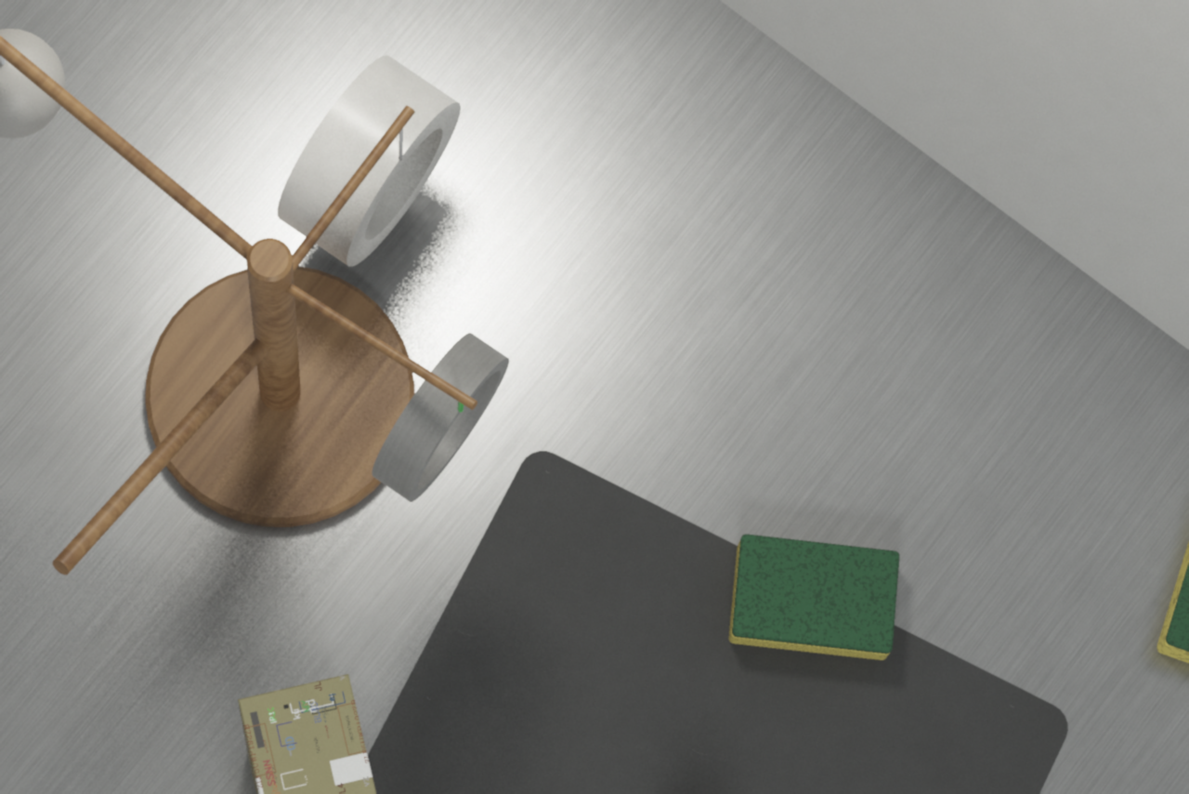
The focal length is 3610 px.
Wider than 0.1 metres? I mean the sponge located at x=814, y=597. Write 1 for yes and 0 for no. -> 0
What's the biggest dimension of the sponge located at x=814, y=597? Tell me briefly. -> It comes to about 0.09 metres.
